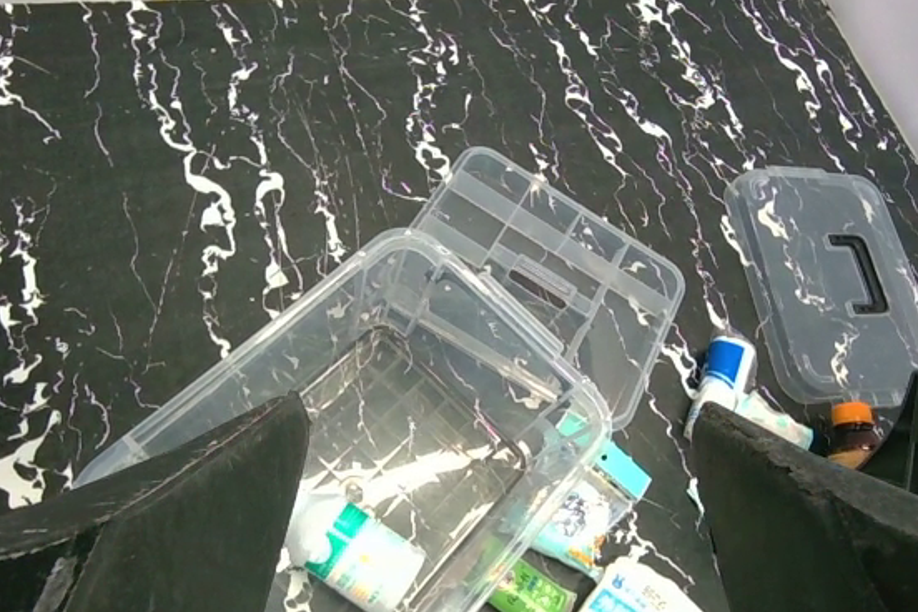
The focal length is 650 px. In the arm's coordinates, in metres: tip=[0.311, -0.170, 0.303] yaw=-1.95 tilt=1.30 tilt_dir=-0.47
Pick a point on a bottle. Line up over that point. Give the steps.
Bottle: at (336, 541)
Spot straight below the gripper: (368, 536)
Offset right in the image ≈ -0.017 m
Offset up in the image ≈ -0.004 m
Image right, in the arm's axes = (cos(yaw), sin(yaw)) = (cos(-1.95), sin(-1.95)) = (-0.370, -0.929)
Image up, in the arm's axes = (-sin(yaw), cos(yaw)) = (0.929, -0.370)
Move = offset right * image right + offset up * image up = -0.017 * (-0.370, -0.929) + (-0.004) * (0.929, -0.370) = (0.003, 0.017) m
Target = tip + move = (0.311, -0.170) + (0.003, 0.017) = (0.314, -0.153) m
Distance to move = sqrt(0.003^2 + 0.017^2) = 0.017 m
Lined up to begin with (within 0.02 m)? 0.017 < 0.02, so yes
